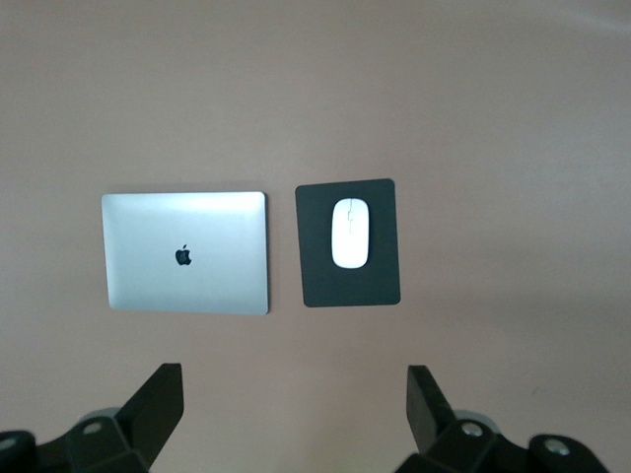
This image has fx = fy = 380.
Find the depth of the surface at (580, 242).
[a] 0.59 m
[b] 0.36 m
a
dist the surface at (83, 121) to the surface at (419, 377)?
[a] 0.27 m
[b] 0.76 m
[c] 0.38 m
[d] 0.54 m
b
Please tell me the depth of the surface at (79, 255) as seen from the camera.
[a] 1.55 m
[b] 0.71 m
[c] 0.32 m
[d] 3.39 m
b
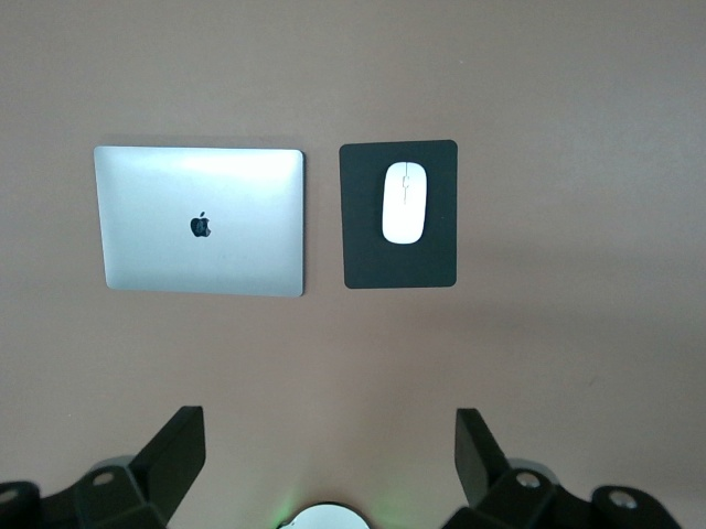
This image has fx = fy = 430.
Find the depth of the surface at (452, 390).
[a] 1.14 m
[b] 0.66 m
b
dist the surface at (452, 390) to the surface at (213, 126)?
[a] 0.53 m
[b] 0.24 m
a
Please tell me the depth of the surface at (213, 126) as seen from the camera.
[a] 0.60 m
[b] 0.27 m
a
